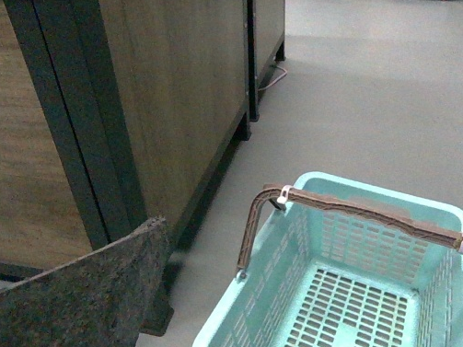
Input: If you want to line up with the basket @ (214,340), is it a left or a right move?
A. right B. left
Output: B. left
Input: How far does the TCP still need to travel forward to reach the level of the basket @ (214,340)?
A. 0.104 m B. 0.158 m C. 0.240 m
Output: B. 0.158 m
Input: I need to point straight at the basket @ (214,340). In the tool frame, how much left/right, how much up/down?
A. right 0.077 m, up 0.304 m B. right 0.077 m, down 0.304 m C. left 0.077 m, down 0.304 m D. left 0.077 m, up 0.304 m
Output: C. left 0.077 m, down 0.304 m
